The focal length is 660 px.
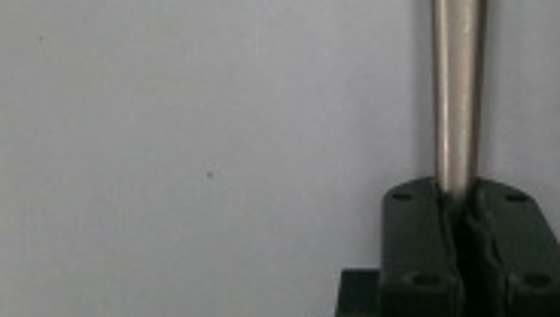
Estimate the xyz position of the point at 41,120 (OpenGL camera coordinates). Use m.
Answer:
(-0.037, 0.006, -0.112)

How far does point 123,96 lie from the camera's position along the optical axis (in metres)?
0.110

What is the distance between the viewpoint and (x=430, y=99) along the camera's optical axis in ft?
0.336

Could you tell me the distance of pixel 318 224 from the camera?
0.108 metres

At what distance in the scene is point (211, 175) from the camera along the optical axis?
0.109m

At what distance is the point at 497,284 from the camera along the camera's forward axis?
0.071 meters

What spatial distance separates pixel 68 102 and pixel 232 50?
27 mm

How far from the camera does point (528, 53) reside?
3.95 inches

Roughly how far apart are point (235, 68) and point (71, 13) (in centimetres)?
2.6

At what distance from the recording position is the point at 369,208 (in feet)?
0.350

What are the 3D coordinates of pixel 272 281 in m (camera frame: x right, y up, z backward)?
(-0.001, -0.020, -0.110)

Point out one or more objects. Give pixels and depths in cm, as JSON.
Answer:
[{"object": "slender silver metal fork", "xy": [464, 1], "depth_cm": 9.6}]

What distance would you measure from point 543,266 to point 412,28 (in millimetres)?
46

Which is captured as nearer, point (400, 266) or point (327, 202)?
point (400, 266)

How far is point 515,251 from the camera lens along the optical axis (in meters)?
0.074

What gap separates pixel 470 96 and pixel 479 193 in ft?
0.062
